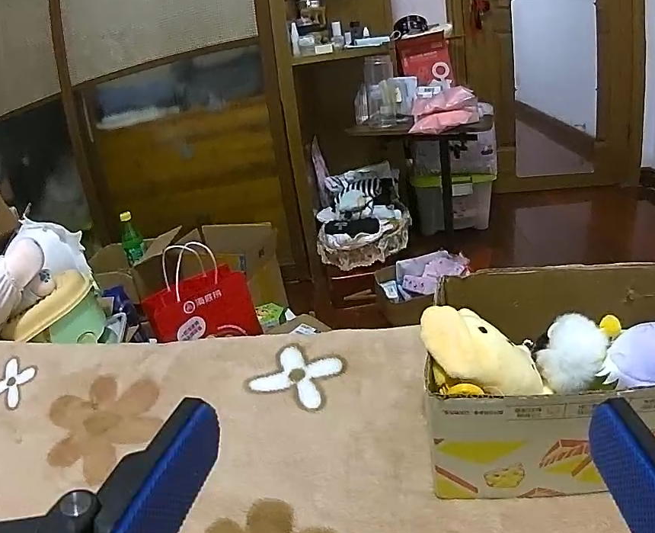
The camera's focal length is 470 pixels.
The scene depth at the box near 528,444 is 25.5 cm.
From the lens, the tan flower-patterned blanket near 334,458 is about 35.7 cm away.
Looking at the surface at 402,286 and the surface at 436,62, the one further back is the surface at 436,62.
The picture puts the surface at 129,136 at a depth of 141.1 cm.
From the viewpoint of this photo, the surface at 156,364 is 51.0 cm away.
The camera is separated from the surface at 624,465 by 7.7 cm.
